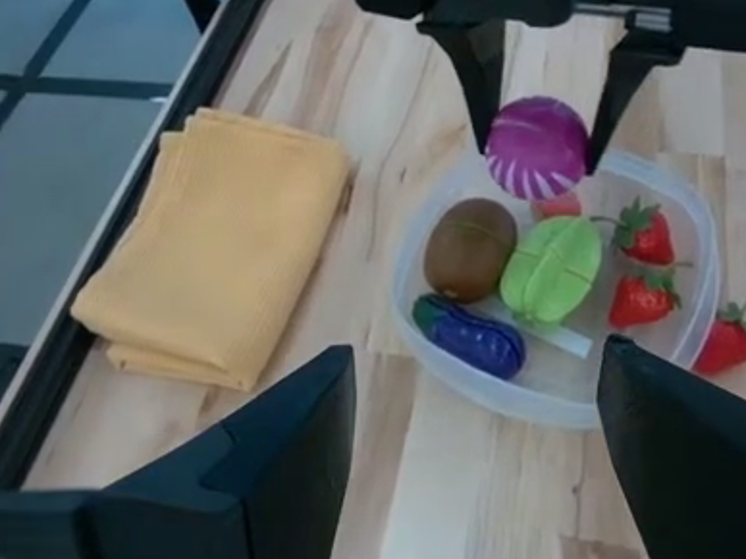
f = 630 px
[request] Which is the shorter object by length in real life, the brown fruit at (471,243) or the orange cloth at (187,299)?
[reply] The brown fruit.
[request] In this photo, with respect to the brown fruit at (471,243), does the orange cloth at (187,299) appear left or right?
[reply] Left.
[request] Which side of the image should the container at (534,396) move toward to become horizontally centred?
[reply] Left.
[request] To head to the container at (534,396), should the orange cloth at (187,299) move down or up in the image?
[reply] Down.
